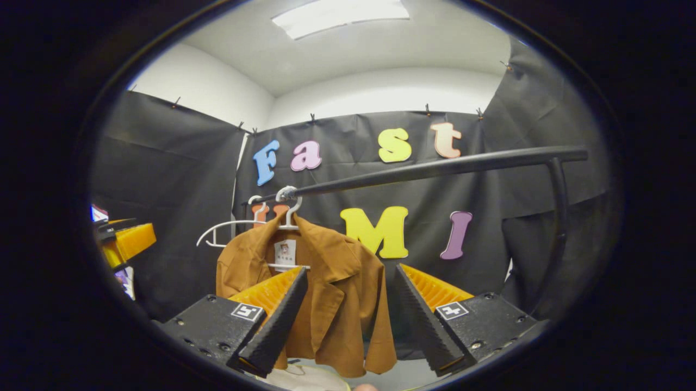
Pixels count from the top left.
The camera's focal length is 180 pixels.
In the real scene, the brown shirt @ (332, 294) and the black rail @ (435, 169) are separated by 30 cm, point to point.
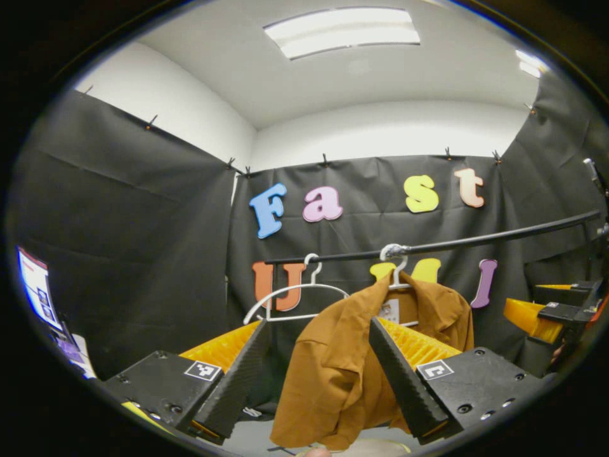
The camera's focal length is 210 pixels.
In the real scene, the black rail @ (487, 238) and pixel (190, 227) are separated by 110 cm, point to point.
